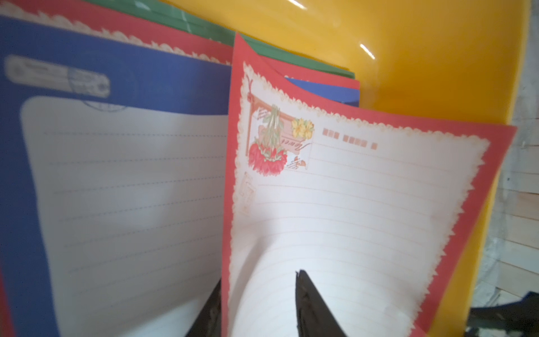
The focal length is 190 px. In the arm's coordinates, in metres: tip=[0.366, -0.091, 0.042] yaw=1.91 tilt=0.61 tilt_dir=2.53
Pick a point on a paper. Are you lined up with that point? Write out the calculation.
Paper: pixel (356, 192)
Spot straight below the gripper: (256, 269)
Error right in the picture ≈ 0.071 m
Error up in the picture ≈ 0.033 m
Picture right, in the arm's axes = (cos(yaw), sin(yaw)) = (cos(1.91), sin(1.91)) = (-0.333, 0.943)
Picture up, in the arm's axes = (-sin(yaw), cos(yaw)) = (-0.943, -0.333)
Move = error right × picture right + error up × picture up = 0.071 × (-0.333, 0.943) + 0.033 × (-0.943, -0.333) = (-0.055, 0.056) m
New position = tip + move = (0.366, -0.091) + (-0.055, 0.056) = (0.311, -0.035) m
Distance to move = √((-0.055)² + 0.056²) = 0.078 m
Lined up (within 0.02 m)? 0.078 ≥ 0.02, so no
